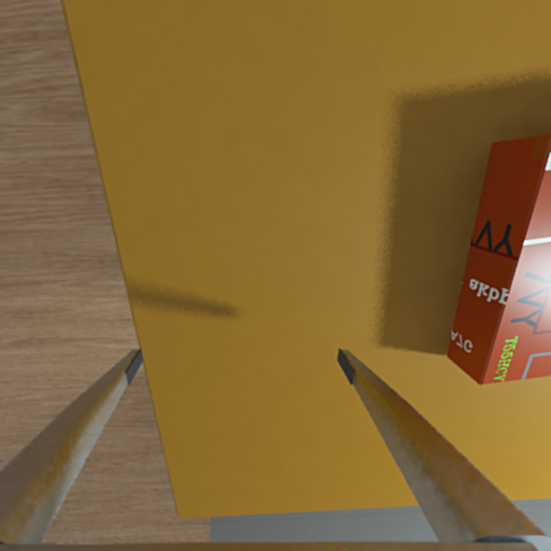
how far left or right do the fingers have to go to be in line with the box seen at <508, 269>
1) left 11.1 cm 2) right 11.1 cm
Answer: 2)
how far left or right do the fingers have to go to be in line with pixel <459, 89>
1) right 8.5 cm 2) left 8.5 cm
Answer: 1)
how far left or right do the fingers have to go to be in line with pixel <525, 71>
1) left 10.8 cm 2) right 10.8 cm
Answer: 2)
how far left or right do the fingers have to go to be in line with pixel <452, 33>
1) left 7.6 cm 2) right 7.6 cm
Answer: 2)
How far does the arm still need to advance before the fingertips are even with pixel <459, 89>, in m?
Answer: 0.021 m
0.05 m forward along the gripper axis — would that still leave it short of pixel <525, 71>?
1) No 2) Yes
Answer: 1)
